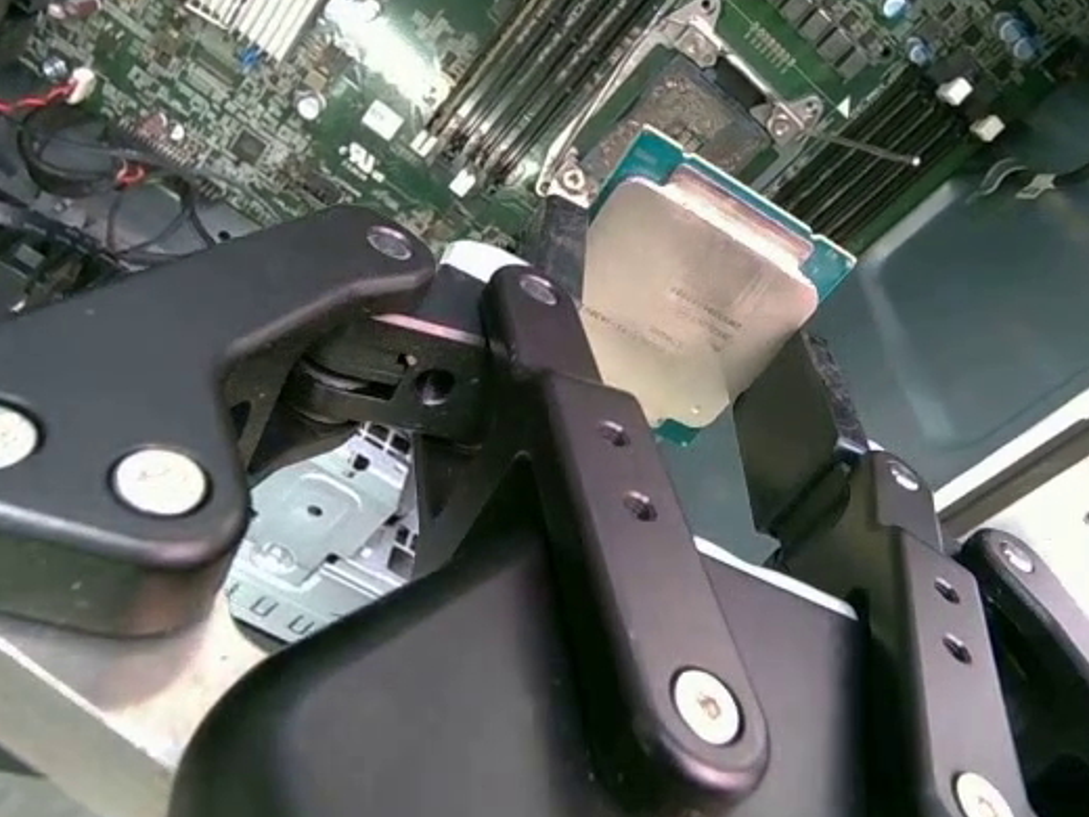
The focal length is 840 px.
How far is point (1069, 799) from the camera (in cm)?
9.1
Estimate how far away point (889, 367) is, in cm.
30.1
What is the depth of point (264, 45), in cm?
30.8
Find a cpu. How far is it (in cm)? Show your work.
Position in the image: (702, 298)
Edges: (587, 230), (773, 355)
Apparent span = sqrt((773 - 587)^2 + (355 - 230)^2) = 224 px
Actual span: about 4.1 cm
Distance from the camera = focal length * actual span / apparent span = 840 * 4.1 / 224 = 15.4 cm
